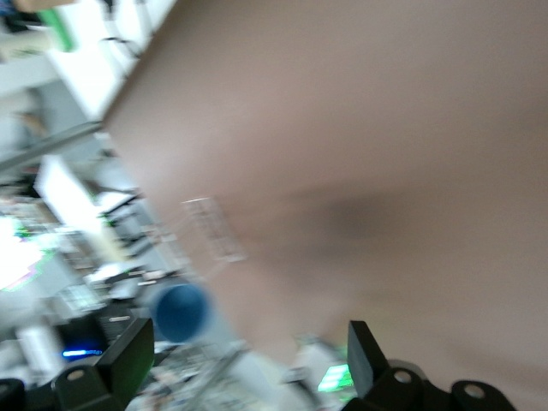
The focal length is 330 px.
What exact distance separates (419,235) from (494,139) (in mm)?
201

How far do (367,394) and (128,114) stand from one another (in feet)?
3.602

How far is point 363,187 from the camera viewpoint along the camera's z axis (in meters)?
0.575

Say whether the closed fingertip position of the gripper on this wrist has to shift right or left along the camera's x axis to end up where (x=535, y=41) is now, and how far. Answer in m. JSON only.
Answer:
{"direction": "right", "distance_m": 0.269}

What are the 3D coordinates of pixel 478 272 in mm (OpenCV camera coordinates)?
(315, 103, 513)

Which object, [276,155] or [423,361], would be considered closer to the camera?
[276,155]

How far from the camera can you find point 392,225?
57.6 centimetres

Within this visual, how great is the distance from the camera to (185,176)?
3.280 feet

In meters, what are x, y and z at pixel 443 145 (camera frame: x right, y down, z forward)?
(0.225, -0.083, 0.444)

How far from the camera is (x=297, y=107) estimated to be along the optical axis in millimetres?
573

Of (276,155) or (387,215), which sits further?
(276,155)

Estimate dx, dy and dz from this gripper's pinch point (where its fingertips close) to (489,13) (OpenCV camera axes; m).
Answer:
(0.230, -0.259, 0.174)

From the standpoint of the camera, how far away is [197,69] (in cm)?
69.3

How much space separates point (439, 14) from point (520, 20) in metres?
0.078

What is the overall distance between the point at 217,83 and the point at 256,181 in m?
0.228

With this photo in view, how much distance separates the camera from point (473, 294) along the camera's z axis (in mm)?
541

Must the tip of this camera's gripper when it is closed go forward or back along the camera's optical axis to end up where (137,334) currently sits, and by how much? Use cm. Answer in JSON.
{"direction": "back", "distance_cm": 3.1}

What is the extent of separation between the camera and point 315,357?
3.287 feet

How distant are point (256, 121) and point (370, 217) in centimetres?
29.0

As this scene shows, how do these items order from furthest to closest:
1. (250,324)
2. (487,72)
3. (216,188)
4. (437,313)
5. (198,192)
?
(250,324)
(198,192)
(216,188)
(437,313)
(487,72)

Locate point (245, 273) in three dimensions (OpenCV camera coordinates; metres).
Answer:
(-0.103, 0.222, 1.102)

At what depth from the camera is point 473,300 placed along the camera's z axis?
1.797 feet

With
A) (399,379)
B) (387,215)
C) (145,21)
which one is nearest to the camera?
(399,379)

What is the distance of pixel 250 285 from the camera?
1.123 metres

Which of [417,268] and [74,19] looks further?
[74,19]

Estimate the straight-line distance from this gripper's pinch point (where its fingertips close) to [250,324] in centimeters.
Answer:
125.5

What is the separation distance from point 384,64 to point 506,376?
0.583m
